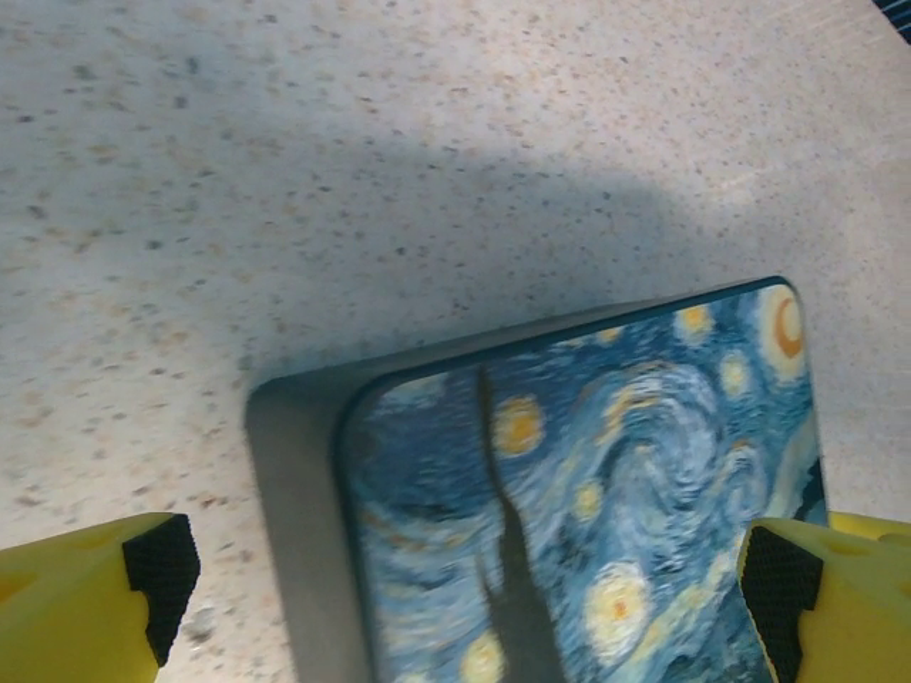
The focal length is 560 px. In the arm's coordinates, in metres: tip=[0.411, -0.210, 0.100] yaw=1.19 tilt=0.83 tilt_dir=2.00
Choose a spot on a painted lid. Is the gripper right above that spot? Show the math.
Painted lid: pixel (597, 484)
Spot straight below the gripper: (427, 530)
Gap right in the image ≈ 0.046 m
Gap up in the image ≈ 0.004 m
Image right, in the arm's axes = (cos(yaw), sin(yaw)) = (cos(1.19), sin(1.19)) = (0.372, 0.928)
Image up, in the arm's axes = (-sin(yaw), cos(yaw)) = (-0.928, 0.372)
Move = gap right × image right + gap up × image up = 0.046 × (0.372, 0.928) + 0.004 × (-0.928, 0.372) = (0.013, 0.044) m
New position = tip + move = (0.411, -0.210) + (0.013, 0.044) = (0.424, -0.166) m
Length of the move = √(0.013² + 0.044²) = 0.046 m
Lined up (within 0.02 m)? 0.046 ≥ 0.02, so no
